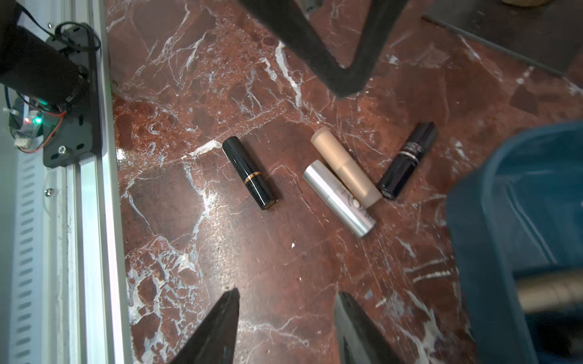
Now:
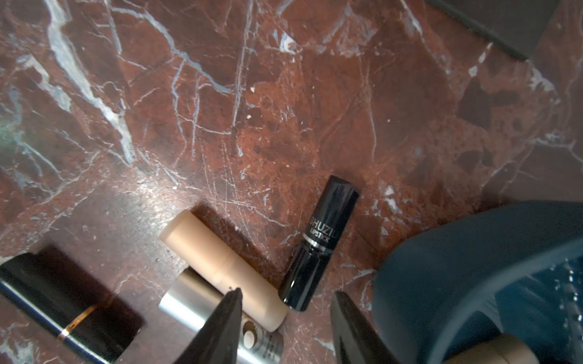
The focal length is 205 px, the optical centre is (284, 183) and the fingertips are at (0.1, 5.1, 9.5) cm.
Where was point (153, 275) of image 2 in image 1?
[294, 168]
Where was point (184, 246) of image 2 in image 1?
[325, 142]
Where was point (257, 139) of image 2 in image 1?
[370, 103]
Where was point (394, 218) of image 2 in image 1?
[462, 162]
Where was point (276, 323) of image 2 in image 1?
[372, 202]
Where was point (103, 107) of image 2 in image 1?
[291, 81]
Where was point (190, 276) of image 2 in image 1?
[321, 164]
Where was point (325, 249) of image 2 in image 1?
[414, 157]
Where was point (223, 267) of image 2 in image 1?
[343, 159]
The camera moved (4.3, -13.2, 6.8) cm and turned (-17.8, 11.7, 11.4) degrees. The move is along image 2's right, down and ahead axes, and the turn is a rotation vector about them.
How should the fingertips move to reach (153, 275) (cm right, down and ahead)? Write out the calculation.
Match in image 1: (294, 168)
Lens distortion: small
Corrected for the turn = (294, 168) rotated by (17.8, -11.7, -11.4) degrees = (241, 102)
Shift in y = 102 - 275 = -173 px
Pixels from centre = 102 - 183 = -81 px
Depth = (focal length * move down - pixels from centre * move ahead) / shift = (205 * (-13.2) - (-81) * 6.8) / (-173) = (-2706 - (-550.8)) / (-173) = -2155.2 / (-173) = 12.5 cm
Right of the camera ≈ -8.0 cm
Down from the camera ≈ 5.3 cm
Offset = (right, down, depth) - fingertips = (-8.0, 5.3, 12.5) - (0.1, 5.1, 9.5) = (-8.1, 0.2, 3.0) cm
Is that point where the fingertips would close? no
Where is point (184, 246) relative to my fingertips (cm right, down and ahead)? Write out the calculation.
Match in image 1: (325, 142)
Lens distortion: small
Corrected for the turn = (325, 142) rotated by (17.8, -11.7, -11.4) degrees = (268, 66)
Shift in y = 66 - 246 = -180 px
Pixels from centre = 66 - 183 = -117 px
Depth = (focal length * move down - pixels from centre * move ahead) / shift = (205 * (-13.2) - (-117) * 6.8) / (-180) = (-2706 - (-795.6)) / (-180) = -1910.4 / (-180) = 10.6 cm
Right of the camera ≈ -5.2 cm
Down from the camera ≈ 3.0 cm
Offset = (right, down, depth) - fingertips = (-5.2, 3.0, 10.6) - (0.1, 5.1, 9.5) = (-5.3, -2.1, 1.1) cm
Is that point where the fingertips would close? no
